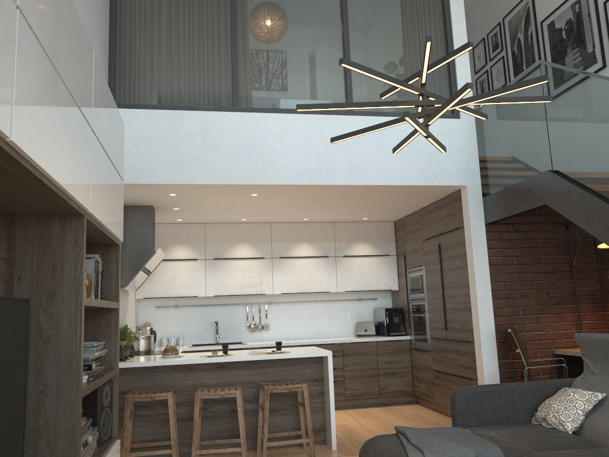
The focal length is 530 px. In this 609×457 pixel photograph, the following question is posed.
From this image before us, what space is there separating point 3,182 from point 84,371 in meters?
1.18

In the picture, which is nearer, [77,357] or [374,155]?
[77,357]

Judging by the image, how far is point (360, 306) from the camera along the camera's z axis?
24.2 ft

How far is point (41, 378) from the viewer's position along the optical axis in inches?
87.1

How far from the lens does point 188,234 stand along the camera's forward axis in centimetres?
677

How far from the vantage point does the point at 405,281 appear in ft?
22.6

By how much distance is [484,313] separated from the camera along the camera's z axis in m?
5.12

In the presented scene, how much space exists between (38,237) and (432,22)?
470 centimetres

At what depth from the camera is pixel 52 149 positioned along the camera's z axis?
5.87ft

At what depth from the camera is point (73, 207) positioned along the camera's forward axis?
85.4 inches

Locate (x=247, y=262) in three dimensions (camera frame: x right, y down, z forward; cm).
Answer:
(-74, 44, 686)

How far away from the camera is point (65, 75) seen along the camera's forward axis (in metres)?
1.96

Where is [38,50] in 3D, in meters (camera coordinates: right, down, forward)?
(-0.83, -0.56, 1.65)

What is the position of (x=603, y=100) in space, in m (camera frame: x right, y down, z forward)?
(2.13, -0.91, 3.75)

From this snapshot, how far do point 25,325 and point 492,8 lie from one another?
23.8ft

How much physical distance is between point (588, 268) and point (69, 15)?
5.24 m

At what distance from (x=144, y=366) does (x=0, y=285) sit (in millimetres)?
2676

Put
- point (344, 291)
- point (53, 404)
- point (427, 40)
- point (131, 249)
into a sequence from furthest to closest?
point (344, 291) → point (131, 249) → point (53, 404) → point (427, 40)

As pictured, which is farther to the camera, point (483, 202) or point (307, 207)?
point (307, 207)

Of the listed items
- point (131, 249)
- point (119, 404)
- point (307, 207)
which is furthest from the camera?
point (307, 207)

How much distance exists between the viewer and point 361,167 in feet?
16.8

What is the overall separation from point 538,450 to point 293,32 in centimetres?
420

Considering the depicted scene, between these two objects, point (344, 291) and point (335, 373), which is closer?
point (335, 373)
